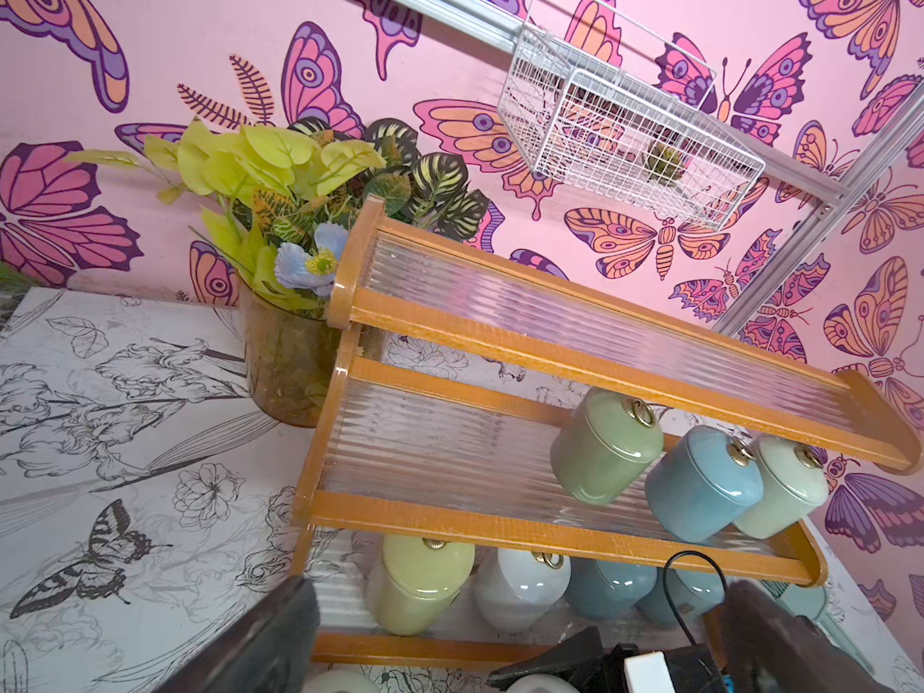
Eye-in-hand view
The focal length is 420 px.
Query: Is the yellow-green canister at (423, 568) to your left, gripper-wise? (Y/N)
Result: Y
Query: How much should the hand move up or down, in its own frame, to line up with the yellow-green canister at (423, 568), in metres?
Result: 0.197 down
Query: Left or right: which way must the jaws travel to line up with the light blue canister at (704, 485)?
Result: right
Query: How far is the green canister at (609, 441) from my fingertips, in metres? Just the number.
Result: 0.242
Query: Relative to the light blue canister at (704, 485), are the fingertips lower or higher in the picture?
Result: lower
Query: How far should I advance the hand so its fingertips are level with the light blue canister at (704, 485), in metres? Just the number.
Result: 0.207
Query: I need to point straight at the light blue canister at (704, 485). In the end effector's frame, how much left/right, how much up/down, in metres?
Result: 0.154 right / 0.154 down
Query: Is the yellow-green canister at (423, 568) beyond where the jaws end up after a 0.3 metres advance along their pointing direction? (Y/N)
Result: N
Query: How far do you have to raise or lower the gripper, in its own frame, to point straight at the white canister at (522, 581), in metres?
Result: 0.239 down
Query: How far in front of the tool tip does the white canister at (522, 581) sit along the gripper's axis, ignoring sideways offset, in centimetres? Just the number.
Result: 18.7
